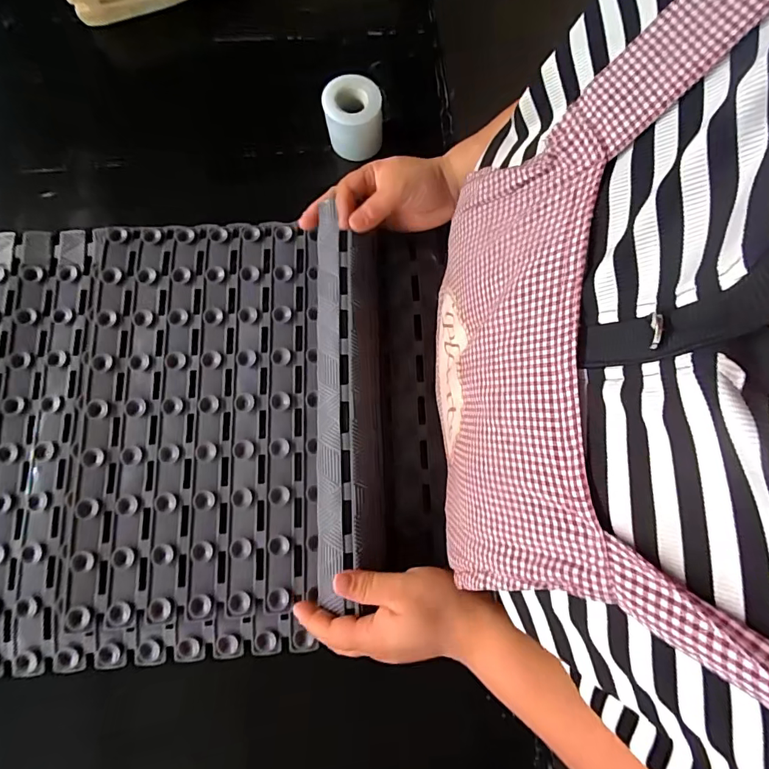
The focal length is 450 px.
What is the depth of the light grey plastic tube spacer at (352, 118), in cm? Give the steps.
Edges: (352, 74), (352, 162)
True size ≈ 10.3 cm
Apparent size = 162 - 74 = 88 px
Distance from the camera = focal length · true size / apparent size = 450 · 10.3 / 88 = 52.7 cm
